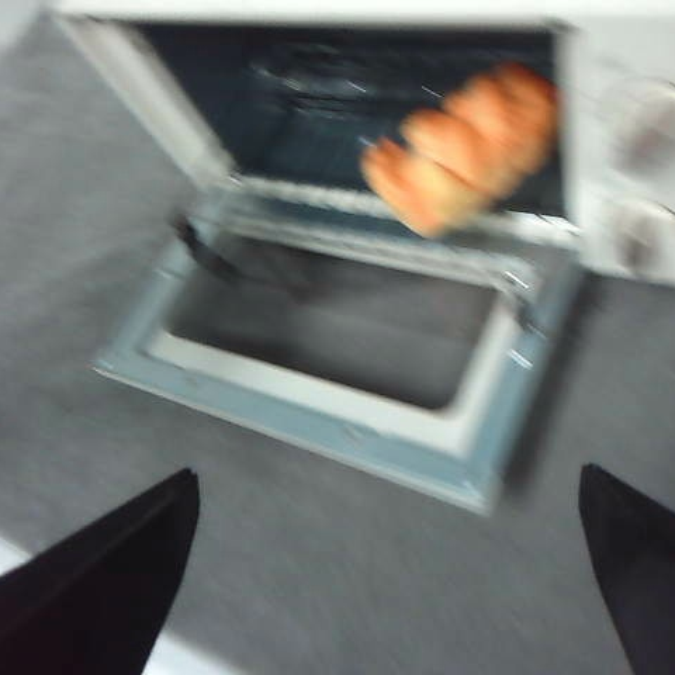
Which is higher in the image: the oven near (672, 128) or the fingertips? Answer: The oven near (672, 128)
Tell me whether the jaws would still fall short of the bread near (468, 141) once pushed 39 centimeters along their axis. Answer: No
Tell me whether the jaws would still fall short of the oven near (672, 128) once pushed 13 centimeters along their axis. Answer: Yes
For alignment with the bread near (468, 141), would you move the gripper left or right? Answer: Right
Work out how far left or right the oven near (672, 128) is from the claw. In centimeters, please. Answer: 11.6 centimeters to the right
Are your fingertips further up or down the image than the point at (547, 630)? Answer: Up
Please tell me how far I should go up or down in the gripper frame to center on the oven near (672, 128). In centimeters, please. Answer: 5.7 centimeters up
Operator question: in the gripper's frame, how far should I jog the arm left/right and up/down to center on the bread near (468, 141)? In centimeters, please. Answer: 4.0 centimeters to the right, 4.8 centimeters up
